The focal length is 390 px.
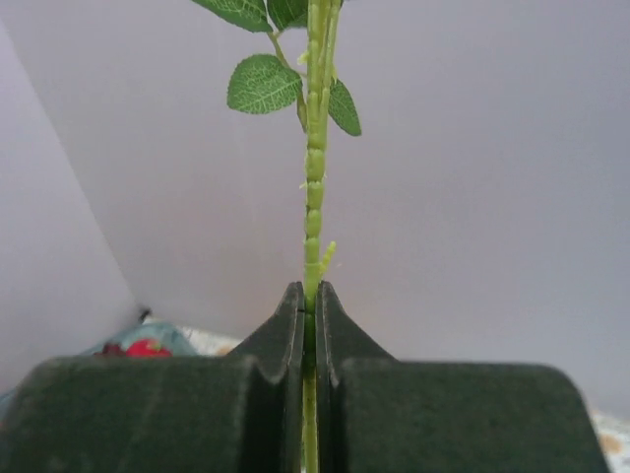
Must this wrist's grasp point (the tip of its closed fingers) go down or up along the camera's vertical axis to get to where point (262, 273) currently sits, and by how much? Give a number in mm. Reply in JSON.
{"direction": "down", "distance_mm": 40}

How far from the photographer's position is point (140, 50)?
0.557m

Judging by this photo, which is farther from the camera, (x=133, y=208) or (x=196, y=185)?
(x=133, y=208)

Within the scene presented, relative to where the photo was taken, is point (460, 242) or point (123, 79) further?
point (123, 79)

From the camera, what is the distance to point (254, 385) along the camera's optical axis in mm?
38

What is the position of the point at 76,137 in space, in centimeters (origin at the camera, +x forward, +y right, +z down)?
(69.7, -43.6, -18.8)

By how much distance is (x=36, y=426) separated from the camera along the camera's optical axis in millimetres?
30

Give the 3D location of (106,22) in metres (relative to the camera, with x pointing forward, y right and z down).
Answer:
(0.551, -0.301, -0.315)

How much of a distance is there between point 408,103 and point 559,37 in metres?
0.162

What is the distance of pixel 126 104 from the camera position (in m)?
0.618

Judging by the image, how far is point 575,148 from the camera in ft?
1.400

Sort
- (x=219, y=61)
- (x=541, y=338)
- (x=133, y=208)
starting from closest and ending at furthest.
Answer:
(x=219, y=61) < (x=541, y=338) < (x=133, y=208)

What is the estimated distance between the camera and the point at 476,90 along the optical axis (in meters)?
0.434

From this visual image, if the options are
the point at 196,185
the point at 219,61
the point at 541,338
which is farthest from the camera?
the point at 196,185

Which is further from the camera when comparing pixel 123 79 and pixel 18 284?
pixel 18 284

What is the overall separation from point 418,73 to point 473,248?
0.799 feet

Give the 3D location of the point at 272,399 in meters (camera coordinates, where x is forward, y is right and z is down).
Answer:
(0.044, -0.005, 0.018)

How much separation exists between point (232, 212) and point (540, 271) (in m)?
0.473

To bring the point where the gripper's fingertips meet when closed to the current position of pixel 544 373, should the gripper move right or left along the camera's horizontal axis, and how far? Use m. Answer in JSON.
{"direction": "right", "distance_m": 0.021}

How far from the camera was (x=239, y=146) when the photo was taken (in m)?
0.584

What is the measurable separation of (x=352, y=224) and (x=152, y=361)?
0.556m

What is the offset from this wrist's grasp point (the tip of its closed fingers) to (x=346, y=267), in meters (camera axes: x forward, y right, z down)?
(0.481, 0.053, 0.024)

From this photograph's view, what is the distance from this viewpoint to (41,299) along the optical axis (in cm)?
71.0

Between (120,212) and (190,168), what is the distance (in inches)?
8.88

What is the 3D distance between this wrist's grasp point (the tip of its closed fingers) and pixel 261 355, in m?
0.070

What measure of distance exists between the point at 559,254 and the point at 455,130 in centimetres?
21.2

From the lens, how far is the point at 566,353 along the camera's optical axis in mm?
564
